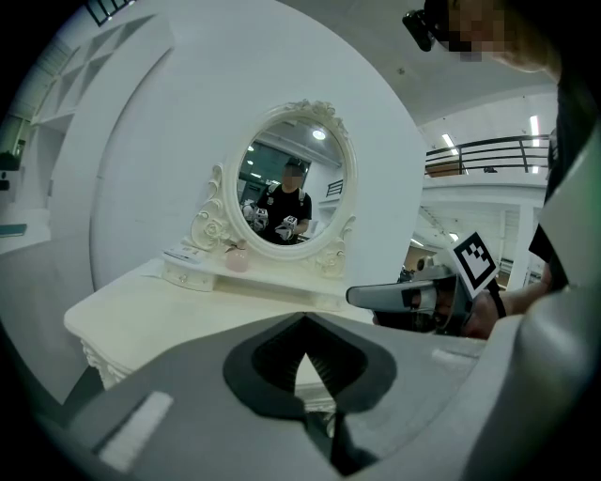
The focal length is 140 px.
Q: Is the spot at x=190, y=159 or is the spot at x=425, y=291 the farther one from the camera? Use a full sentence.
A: Depth comparison of the spot at x=190, y=159 and the spot at x=425, y=291: the farther is the spot at x=190, y=159.
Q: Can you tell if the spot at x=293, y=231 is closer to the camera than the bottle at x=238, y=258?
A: No.
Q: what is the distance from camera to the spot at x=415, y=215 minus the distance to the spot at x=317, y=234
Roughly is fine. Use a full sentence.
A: Behind the spot at x=317, y=234, at a greater camera distance, sits the spot at x=415, y=215, by 228mm.
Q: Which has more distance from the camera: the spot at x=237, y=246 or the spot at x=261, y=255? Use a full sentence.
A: When the spot at x=261, y=255 and the spot at x=237, y=246 are compared by camera distance, the farther is the spot at x=261, y=255.
